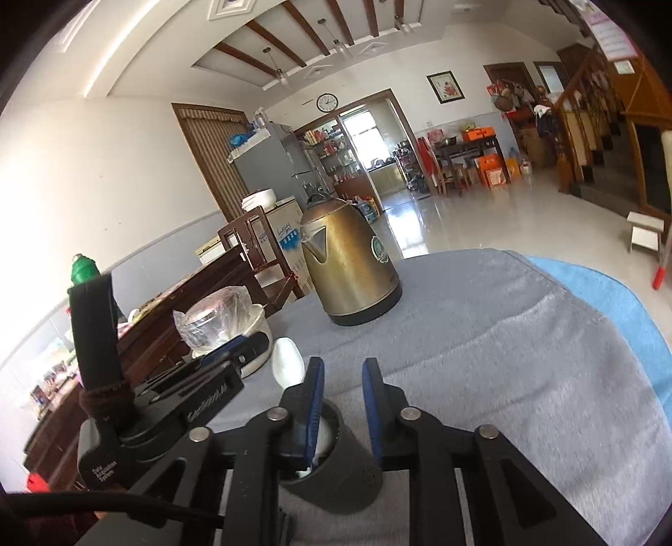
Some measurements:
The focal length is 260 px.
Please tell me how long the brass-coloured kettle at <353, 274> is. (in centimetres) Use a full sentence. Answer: At full length, the brass-coloured kettle at <353, 274> measures close to 24 cm.
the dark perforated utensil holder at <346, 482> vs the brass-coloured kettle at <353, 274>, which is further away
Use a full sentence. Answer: Checking the dark perforated utensil holder at <346, 482> against the brass-coloured kettle at <353, 274>, the farther from the camera turns out to be the brass-coloured kettle.
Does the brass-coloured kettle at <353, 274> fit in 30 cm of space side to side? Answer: Yes.
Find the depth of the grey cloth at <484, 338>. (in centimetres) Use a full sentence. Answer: The grey cloth at <484, 338> appears at a camera distance of 29 cm.
